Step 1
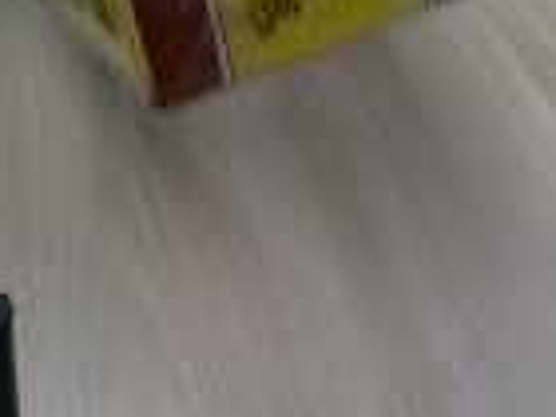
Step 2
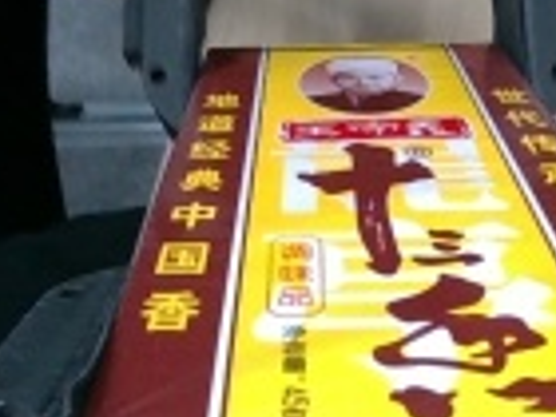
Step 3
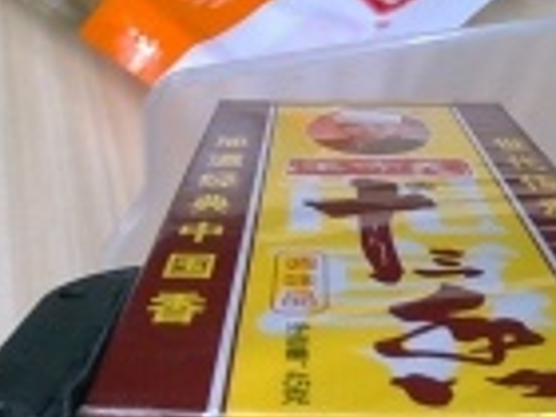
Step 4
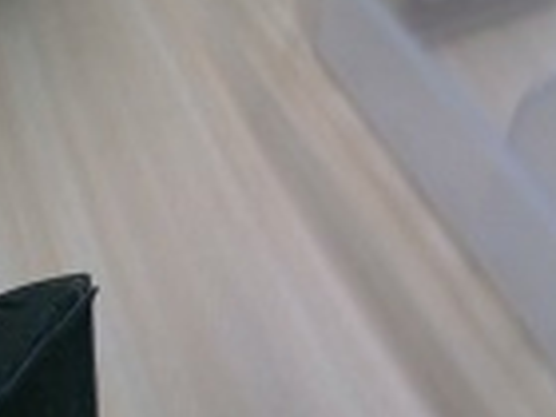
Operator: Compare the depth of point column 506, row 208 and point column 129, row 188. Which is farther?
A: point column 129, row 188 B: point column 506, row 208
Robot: A
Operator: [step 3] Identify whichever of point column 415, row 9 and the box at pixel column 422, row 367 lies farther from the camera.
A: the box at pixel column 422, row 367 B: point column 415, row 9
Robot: B
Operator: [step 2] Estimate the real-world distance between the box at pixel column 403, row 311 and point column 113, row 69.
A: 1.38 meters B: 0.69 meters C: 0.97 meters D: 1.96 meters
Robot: A
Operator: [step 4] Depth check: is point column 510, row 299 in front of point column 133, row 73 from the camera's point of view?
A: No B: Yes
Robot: B
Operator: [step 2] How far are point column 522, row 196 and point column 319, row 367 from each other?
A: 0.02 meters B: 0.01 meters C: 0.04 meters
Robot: C
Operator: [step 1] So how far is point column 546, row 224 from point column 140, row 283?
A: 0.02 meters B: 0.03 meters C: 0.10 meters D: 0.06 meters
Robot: C
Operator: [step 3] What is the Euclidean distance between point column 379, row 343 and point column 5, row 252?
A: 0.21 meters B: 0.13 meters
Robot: A
